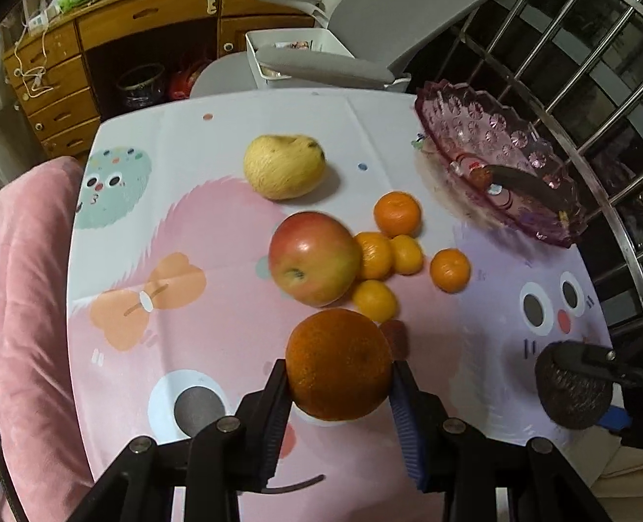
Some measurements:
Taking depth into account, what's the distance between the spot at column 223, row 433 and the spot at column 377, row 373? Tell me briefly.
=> That's roughly 2.3 inches.
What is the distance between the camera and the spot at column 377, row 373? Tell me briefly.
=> That's 3.9 inches.
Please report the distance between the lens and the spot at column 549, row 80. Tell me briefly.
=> Approximately 16.8 inches.
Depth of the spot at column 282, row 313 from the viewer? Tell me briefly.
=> It's 9.5 inches away.
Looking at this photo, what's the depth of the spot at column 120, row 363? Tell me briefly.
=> It's 7.8 inches away.
